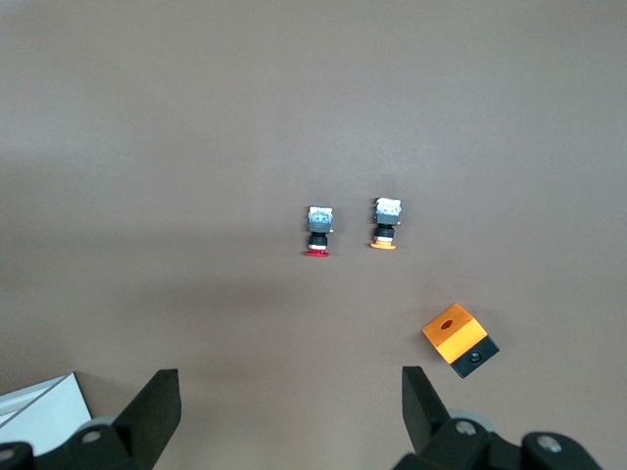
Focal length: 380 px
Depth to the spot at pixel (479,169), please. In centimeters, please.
58.6 centimetres

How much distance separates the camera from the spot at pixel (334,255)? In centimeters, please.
60.6 centimetres

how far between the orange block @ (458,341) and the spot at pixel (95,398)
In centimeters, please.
60.3 centimetres

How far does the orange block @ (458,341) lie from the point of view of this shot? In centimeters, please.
54.6 centimetres

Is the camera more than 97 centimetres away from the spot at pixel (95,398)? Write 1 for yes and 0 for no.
0

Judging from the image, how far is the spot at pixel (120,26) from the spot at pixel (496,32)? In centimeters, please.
56.0 centimetres

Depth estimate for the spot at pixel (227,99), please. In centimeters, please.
57.3 centimetres

